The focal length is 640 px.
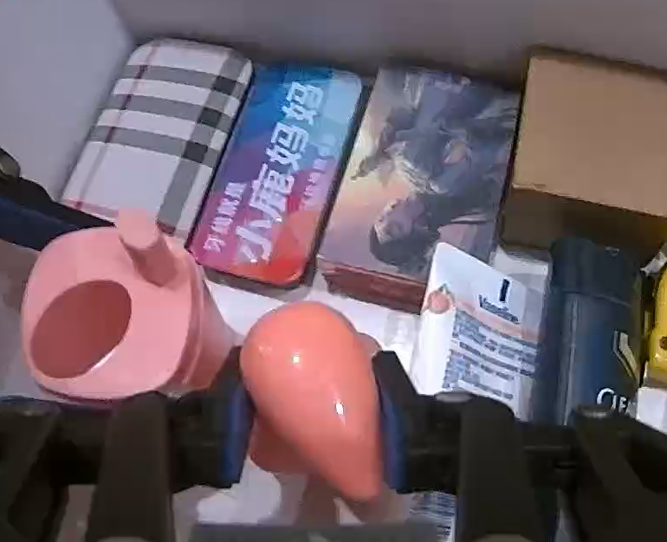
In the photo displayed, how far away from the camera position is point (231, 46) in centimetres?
27.0

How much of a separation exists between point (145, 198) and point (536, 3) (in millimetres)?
163

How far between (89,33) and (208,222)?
0.319 ft

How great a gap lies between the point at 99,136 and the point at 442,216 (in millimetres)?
146

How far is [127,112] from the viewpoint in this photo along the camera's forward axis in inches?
10.24

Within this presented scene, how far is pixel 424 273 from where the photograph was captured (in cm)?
22.8

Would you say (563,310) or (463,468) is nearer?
(463,468)

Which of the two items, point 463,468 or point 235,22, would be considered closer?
point 463,468

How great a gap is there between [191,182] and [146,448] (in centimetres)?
18.3

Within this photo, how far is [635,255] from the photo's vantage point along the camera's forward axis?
22.5cm

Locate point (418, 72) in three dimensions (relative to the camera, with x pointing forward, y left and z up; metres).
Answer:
(0.243, -0.034, 0.077)

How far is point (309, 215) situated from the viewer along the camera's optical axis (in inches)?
9.51

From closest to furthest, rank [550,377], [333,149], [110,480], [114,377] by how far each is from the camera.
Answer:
[110,480], [114,377], [550,377], [333,149]

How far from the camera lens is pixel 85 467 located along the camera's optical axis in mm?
86

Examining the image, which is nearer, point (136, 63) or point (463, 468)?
point (463, 468)

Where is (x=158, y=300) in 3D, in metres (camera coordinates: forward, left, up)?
(0.179, 0.049, -0.009)

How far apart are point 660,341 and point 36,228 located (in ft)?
0.719

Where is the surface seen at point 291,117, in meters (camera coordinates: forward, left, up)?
(0.253, 0.017, 0.061)

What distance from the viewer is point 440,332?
219mm

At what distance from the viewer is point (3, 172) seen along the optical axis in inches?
6.67

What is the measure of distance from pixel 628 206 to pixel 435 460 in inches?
5.48

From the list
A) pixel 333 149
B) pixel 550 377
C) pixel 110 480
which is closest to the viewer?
pixel 110 480

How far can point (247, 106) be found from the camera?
0.854 ft
